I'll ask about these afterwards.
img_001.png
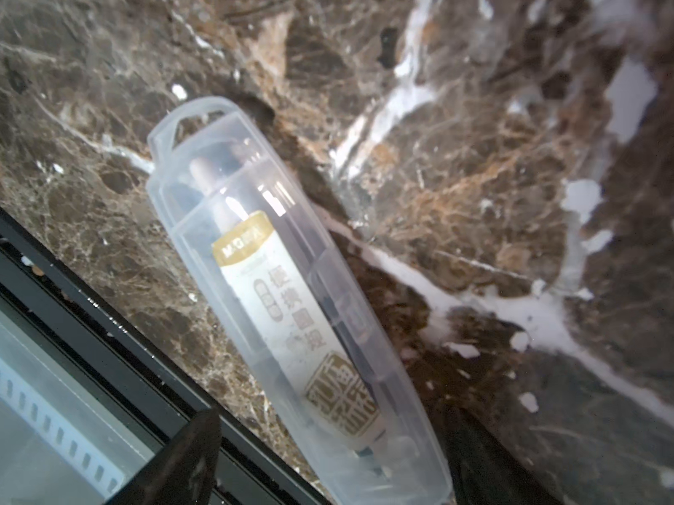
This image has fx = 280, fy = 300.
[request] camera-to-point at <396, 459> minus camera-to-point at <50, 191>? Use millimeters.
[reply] Roughly -38 mm
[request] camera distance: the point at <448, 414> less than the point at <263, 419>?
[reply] Yes
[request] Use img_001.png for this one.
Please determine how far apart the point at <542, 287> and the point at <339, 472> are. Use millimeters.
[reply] Roughly 80 mm
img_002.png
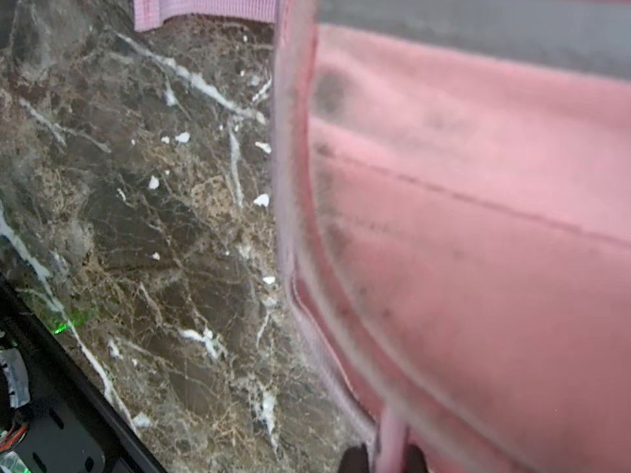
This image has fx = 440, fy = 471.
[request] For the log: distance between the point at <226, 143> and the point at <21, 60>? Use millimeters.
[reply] Roughly 163 mm
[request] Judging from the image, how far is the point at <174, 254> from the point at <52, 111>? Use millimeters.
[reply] Roughly 118 mm
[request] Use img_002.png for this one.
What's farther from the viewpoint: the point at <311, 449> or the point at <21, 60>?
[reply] The point at <21, 60>
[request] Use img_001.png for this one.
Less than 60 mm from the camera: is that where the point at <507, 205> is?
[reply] No
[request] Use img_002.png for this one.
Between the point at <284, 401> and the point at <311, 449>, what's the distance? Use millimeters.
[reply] Roughly 25 mm
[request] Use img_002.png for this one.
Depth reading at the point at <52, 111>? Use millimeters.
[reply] Roughly 279 mm
